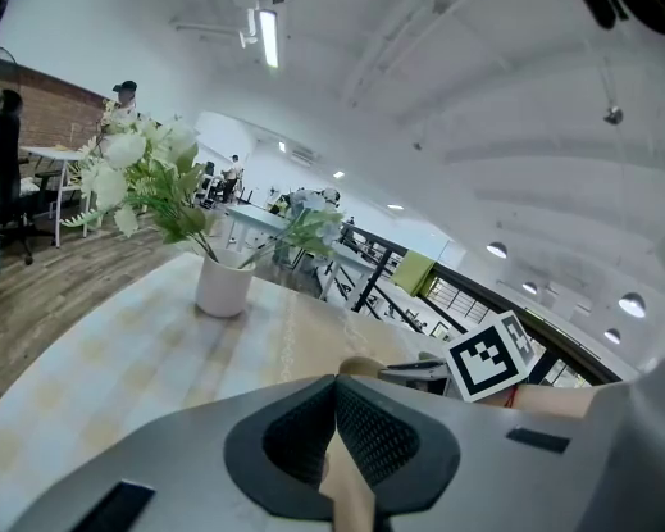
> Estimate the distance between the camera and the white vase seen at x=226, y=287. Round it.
The depth is 0.3 m.
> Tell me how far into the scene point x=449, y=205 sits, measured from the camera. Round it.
Depth: 4.1 m.
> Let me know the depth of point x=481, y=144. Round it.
I'd estimate 2.7 m.
